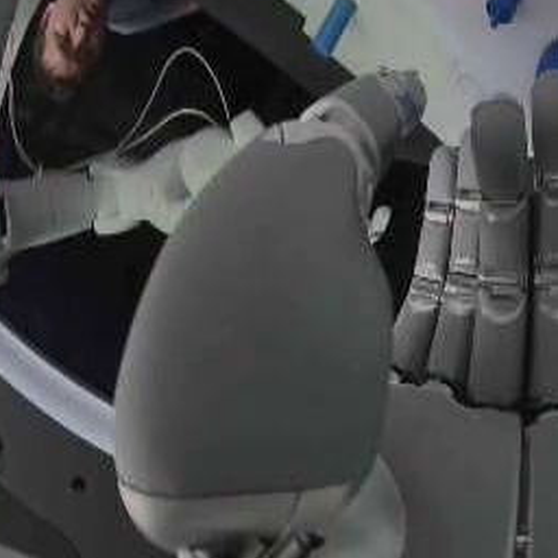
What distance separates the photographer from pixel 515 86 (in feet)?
0.403

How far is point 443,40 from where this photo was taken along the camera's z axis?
140 millimetres

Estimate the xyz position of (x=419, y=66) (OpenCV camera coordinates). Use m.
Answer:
(0.107, -0.136, 0.188)

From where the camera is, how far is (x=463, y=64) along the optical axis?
14.6cm

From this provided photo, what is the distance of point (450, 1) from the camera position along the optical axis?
0.107 m

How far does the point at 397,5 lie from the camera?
0.142m

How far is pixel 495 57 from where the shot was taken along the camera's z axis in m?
0.117

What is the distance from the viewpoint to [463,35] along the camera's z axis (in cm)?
12.3

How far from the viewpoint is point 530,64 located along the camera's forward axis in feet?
0.323

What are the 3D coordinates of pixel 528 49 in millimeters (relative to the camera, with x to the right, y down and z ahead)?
(124, -92, 92)

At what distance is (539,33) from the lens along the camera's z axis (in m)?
0.078
